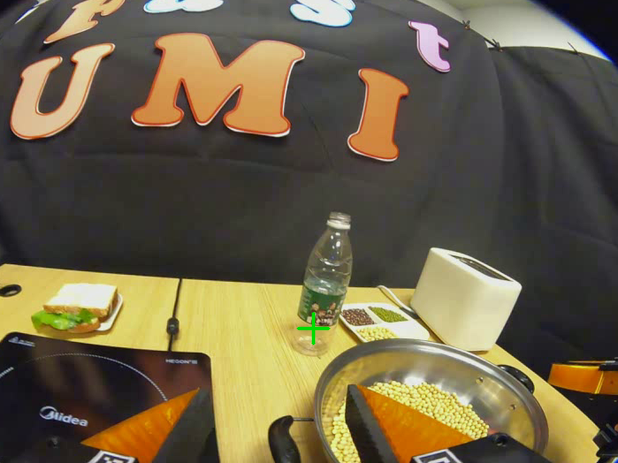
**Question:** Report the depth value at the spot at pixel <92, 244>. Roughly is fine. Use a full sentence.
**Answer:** The spot at pixel <92, 244> is at a depth of 568 millimeters.

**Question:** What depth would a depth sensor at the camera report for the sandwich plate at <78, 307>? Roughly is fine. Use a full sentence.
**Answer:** In this image, the depth of the sandwich plate at <78, 307> is roughly 301 millimeters.

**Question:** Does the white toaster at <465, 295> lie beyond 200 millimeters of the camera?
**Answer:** Yes

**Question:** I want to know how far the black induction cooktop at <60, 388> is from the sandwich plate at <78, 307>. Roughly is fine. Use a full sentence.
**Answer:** The black induction cooktop at <60, 388> and the sandwich plate at <78, 307> are 201 millimeters apart.

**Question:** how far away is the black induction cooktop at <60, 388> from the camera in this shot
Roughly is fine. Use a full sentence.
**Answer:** The black induction cooktop at <60, 388> sits 140 millimeters from the camera.

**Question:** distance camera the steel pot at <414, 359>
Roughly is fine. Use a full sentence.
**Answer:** Looking through the camera, the steel pot at <414, 359> is about 309 millimeters away.

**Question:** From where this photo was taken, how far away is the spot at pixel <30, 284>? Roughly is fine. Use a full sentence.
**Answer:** The camera sees the spot at pixel <30, 284> at a depth of 369 millimeters.

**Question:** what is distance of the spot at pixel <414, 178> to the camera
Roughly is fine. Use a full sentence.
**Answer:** The spot at pixel <414, 178> appears at a camera distance of 788 millimeters.

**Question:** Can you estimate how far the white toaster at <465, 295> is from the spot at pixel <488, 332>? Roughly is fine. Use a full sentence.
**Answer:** The vector from the spot at pixel <488, 332> to the white toaster at <465, 295> has a length of 94 millimeters.

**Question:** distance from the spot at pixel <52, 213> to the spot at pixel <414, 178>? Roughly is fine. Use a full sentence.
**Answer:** distance from the spot at pixel <52, 213> to the spot at pixel <414, 178> is roughly 1015 millimeters

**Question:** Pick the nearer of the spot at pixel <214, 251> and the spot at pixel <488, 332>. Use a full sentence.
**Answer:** Looking at the spot at pixel <214, 251> and the spot at pixel <488, 332>, what sits nearer the lens is the spot at pixel <488, 332>.

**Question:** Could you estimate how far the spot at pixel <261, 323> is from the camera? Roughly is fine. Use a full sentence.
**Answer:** From the viewpoint of this photo, the spot at pixel <261, 323> is 435 millimeters away.

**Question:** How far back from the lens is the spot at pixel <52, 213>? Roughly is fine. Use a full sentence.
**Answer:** The z-distance from the camera to the spot at pixel <52, 213> is 514 millimeters.

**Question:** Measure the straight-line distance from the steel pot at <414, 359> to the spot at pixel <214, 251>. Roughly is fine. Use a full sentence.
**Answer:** The real-world distance between the steel pot at <414, 359> and the spot at pixel <214, 251> is approximately 538 millimeters.

